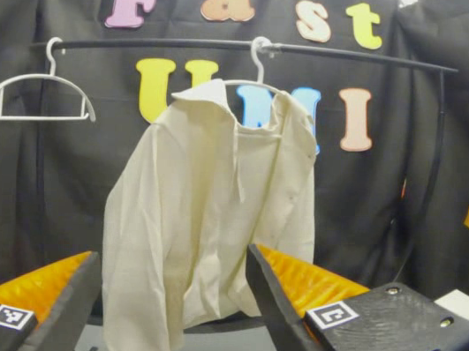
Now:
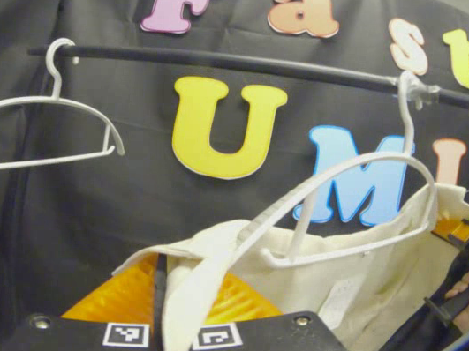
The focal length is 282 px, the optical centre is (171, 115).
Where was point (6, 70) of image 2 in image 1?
[6, 69]
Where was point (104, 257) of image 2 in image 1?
[100, 212]
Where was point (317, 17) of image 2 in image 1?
[238, 5]
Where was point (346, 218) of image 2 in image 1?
hidden
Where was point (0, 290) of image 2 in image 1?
[15, 263]
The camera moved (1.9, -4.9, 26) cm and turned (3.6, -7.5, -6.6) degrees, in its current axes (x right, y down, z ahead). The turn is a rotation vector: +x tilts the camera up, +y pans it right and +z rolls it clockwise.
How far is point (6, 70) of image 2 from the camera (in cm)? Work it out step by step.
Match in image 1: (6, 69)
Lens distortion: too large to triangulate
Depth by eye ≈ 84.7 cm
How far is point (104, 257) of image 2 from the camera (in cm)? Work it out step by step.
Match in image 1: (100, 212)
Lens distortion: too large to triangulate
Depth by eye ≈ 82.6 cm
